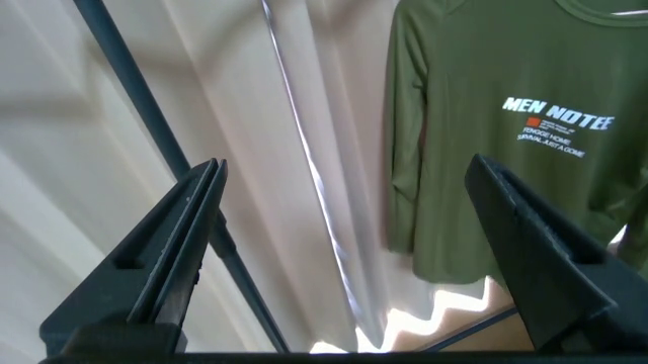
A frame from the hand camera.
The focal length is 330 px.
> By what amount is the surface at (x=401, y=343) deeper than the surface at (x=528, y=217)? Roughly is fine.
By about 89cm.
> In three-dimensional space, how far apart are the surface at (x=401, y=343) and the surface at (x=80, y=158)? Roughly is fine.
About 96cm.
> Is the surface at (x=79, y=274) nearer to the point the photo was taken from than the surface at (x=529, y=211)? (yes/no)
No
> what depth is the surface at (x=433, y=117) at
Roughly is fine.
It's 52cm away.
> Give me the range from the camera to the surface at (x=80, y=158). Roughly is fine.
It's roughly 47cm from the lens.
> Please tell me the depth of the surface at (x=186, y=115) as seen from the camera. Roughly is fine.
49cm, roughly.
